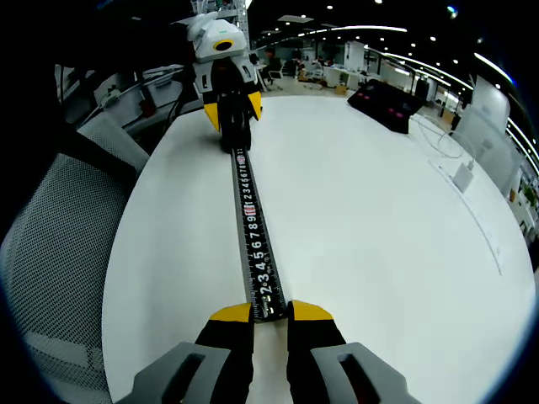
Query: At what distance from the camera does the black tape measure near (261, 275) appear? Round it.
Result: around 5 inches
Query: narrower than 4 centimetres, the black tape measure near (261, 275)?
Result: yes
